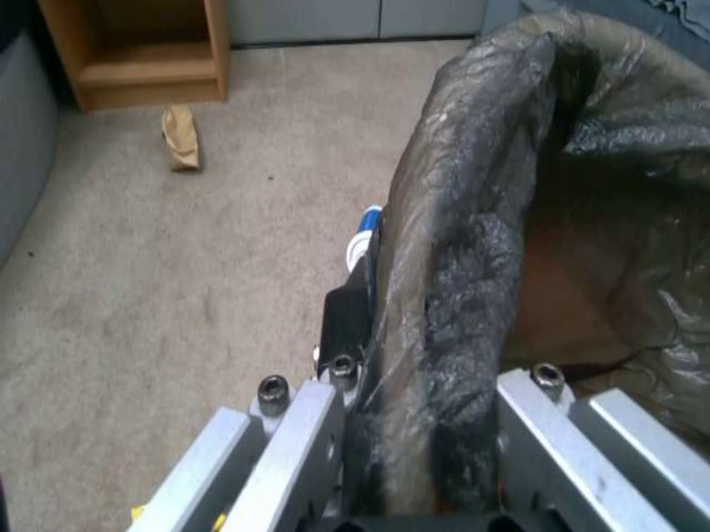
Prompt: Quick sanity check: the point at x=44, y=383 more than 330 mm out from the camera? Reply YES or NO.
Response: YES

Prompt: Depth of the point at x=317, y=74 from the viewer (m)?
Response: approximately 1.148 m

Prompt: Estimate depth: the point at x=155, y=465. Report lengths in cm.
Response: approximately 51.1 cm

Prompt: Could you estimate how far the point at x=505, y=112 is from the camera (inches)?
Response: approximately 4.6 in

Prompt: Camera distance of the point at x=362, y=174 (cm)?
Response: approximately 87.5 cm

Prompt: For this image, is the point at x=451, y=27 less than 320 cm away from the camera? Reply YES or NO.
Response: YES

